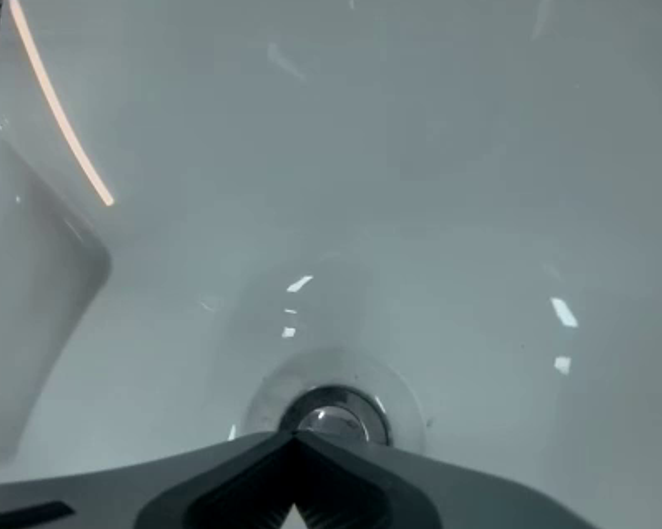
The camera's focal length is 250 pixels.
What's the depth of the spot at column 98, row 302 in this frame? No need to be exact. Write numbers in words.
Thirty-five centimetres

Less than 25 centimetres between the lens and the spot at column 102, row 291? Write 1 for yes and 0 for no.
0

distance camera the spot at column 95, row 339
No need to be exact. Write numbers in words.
Thirty-one centimetres

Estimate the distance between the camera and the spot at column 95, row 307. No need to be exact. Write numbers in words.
Thirty-four centimetres

